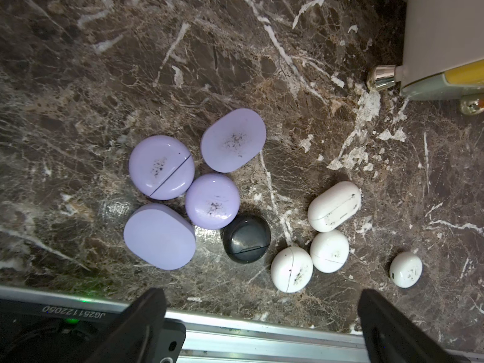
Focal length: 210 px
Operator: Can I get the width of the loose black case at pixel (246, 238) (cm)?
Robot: 4.8 cm
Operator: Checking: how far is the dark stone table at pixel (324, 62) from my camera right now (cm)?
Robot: 21.1 cm
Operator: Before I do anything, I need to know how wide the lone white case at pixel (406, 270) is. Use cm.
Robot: 4.7 cm
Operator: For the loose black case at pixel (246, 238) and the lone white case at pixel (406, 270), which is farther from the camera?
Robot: The lone white case
